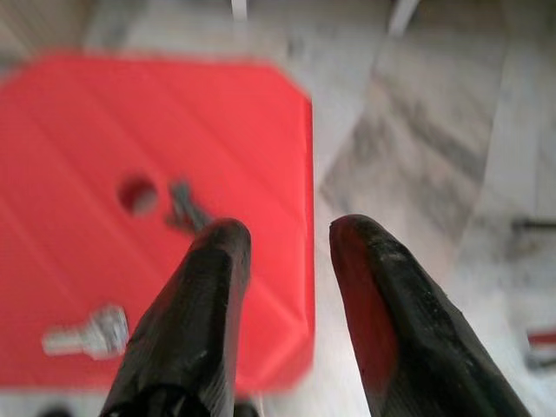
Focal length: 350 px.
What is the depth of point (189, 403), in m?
0.07
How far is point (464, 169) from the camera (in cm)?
79.8
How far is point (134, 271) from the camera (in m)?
0.24
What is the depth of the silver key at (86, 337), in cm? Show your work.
Real size ~ 5.3 cm
Edge pixels: (42, 349), (126, 327)
Size in the image = sqrt((126 - 42)**2 + (349 - 327)**2) = 87 px
Depth = focal length * real size / size in the image = 350 * 5.3 / 87 = 21.3 cm
